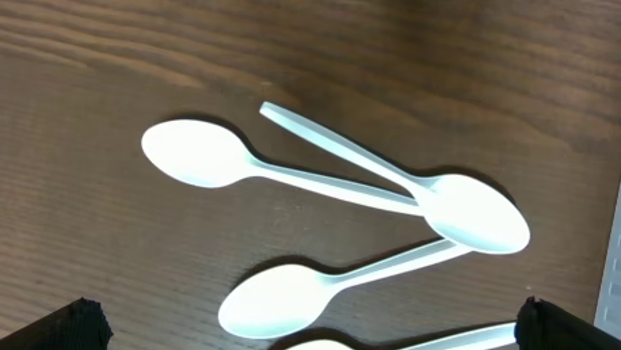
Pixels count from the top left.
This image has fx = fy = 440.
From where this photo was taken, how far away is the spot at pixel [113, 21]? 27.7 cm
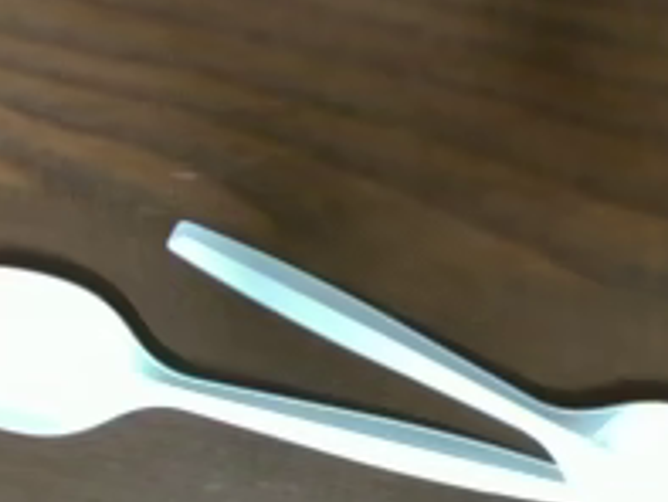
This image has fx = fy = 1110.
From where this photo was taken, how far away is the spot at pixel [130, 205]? 27.1 cm
